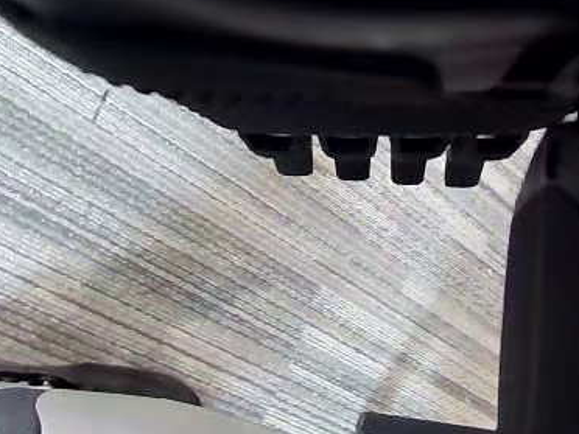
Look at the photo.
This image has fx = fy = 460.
line length the surface at (162,147) to the surface at (327,8):
39.5 cm
the surface at (327,8) depth (from camera):
4.7 cm
the surface at (411,255) / the surface at (571,215) distance:
46.8 cm
the surface at (346,213) / the surface at (441,97) distance:
42.4 cm
